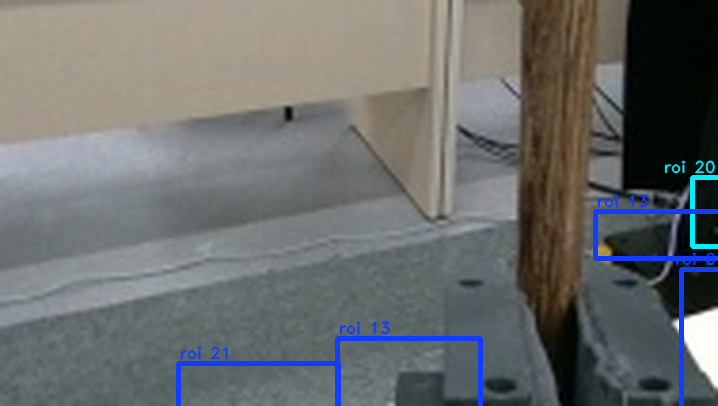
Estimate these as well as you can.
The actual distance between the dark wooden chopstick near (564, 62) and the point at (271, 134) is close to 2.2 metres.
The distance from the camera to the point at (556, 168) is 0.1 metres.
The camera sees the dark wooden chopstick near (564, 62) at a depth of 0.1 metres.
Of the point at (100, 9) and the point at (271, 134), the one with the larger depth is the point at (271, 134).
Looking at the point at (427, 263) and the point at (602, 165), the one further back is the point at (602, 165).
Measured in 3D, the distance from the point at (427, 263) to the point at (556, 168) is 1.7 metres.
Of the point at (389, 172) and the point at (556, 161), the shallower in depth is the point at (556, 161).
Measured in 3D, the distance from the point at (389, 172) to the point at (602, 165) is 0.6 metres.
